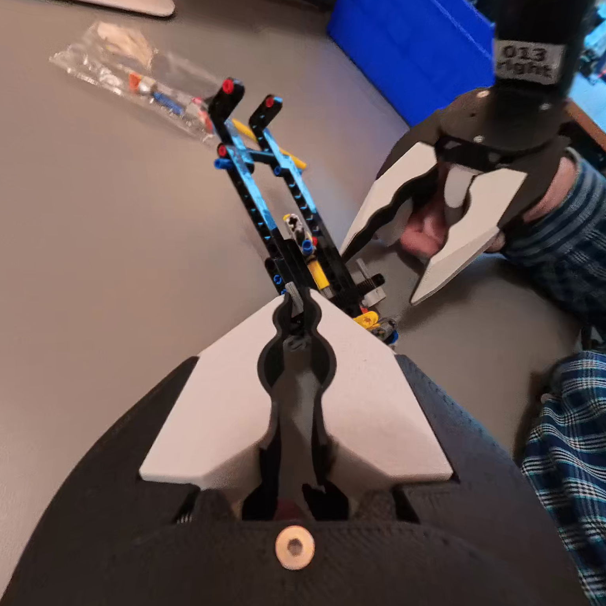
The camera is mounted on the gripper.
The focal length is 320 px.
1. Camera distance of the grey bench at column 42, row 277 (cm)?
It's roughly 14.8 centimeters from the lens.
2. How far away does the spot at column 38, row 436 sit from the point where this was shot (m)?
Roughly 0.116 meters from the viewpoint.
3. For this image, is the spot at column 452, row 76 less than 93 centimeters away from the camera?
Yes
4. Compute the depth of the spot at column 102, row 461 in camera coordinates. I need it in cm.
The depth is 6.2 centimeters.
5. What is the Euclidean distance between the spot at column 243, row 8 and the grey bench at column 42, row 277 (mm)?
That's roughly 436 millimeters.
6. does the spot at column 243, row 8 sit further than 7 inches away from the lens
Yes
